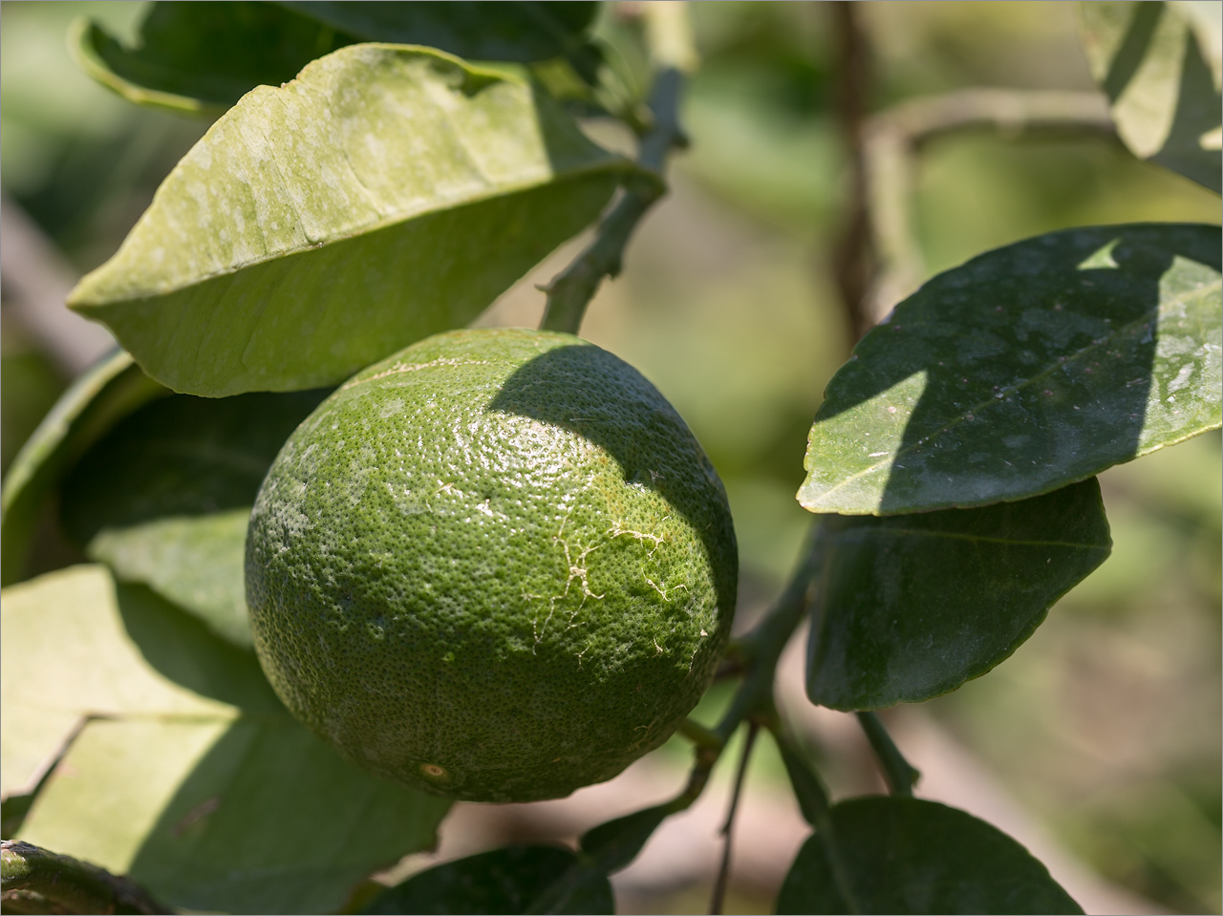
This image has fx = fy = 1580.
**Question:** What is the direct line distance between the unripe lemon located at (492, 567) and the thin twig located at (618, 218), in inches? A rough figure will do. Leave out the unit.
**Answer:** 3

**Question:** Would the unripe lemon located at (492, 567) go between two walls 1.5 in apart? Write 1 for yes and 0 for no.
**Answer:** 0

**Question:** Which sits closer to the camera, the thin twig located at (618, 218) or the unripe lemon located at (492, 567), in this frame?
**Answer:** unripe lemon

